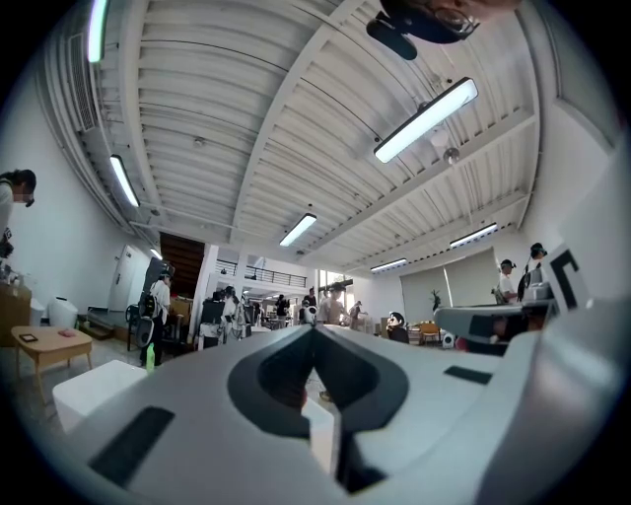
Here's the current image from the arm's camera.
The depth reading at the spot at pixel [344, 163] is 1.68 m.
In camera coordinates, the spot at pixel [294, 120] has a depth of 1.21 m.
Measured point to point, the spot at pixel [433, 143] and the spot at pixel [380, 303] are 5.58 m apart.
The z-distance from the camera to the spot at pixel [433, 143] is 1.06 m.
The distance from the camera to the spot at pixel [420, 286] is 4.61 m.
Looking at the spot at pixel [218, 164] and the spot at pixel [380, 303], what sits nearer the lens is the spot at pixel [218, 164].
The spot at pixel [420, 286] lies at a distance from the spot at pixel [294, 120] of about 5.84 m.
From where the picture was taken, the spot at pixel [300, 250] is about 4.02 m away.
